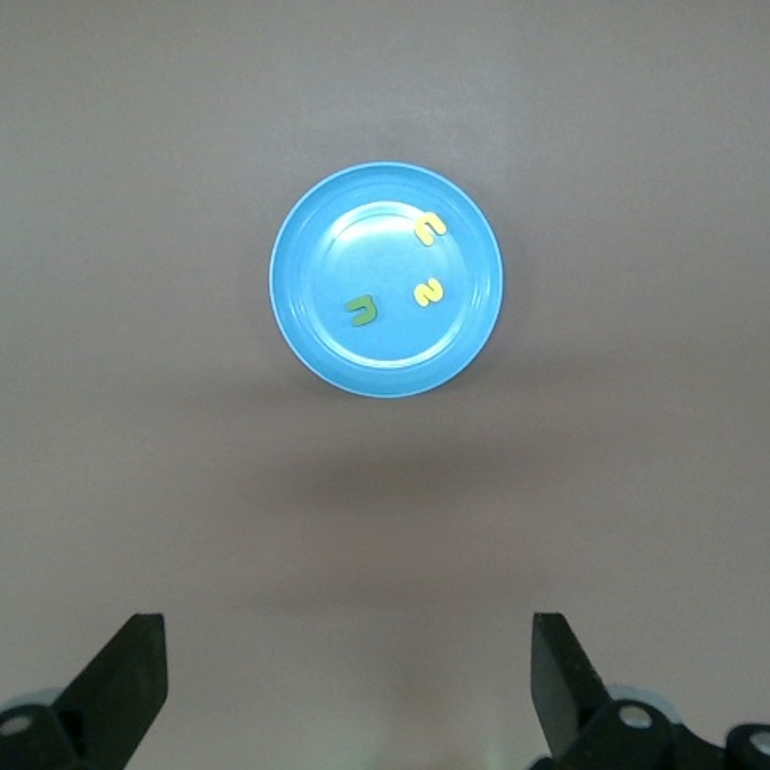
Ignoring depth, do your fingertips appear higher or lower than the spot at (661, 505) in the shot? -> The fingertips are lower in the shot.
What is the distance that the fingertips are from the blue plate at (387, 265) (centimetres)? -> The straight-line distance between the gripper tips and the blue plate at (387, 265) is 41.4 cm.
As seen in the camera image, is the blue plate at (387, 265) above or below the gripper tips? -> In the camera image, the blue plate at (387, 265) is above the gripper tips.
